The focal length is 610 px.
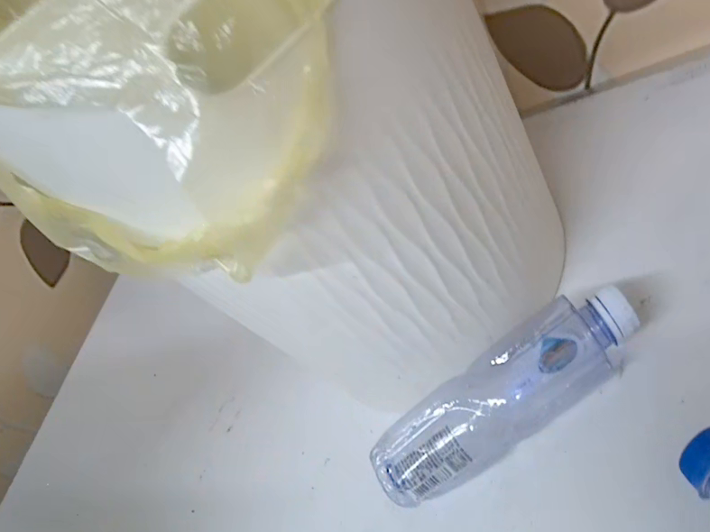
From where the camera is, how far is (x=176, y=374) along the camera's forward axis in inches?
26.48

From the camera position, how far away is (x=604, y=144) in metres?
0.49

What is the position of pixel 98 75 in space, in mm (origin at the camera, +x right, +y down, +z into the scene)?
(-84, -59, 246)

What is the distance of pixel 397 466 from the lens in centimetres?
35.8

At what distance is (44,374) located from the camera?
0.86 meters

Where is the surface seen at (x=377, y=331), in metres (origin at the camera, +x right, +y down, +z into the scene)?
(0.016, 0.036, 0.355)

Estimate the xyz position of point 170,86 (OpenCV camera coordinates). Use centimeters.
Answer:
(-6.1, -5.8, 24.8)

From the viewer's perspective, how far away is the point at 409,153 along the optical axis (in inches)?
12.11

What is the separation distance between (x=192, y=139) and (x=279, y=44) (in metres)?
0.05

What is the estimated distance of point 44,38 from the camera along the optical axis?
243 mm

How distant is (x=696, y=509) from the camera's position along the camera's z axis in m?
0.28

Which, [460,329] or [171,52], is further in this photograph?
[460,329]

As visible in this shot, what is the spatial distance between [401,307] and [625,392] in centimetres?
14.7

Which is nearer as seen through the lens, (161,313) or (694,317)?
(694,317)

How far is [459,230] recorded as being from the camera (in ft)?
1.12

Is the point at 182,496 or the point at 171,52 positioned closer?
the point at 171,52

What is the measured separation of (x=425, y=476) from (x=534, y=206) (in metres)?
0.18

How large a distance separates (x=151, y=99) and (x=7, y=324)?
0.69 m

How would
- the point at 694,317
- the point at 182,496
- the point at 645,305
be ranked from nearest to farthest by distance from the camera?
the point at 694,317 < the point at 645,305 < the point at 182,496

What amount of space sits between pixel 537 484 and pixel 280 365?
0.29 meters

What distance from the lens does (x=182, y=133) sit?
10.03 inches

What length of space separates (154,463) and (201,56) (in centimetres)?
44.7

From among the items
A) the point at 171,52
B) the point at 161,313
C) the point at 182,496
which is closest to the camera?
the point at 171,52
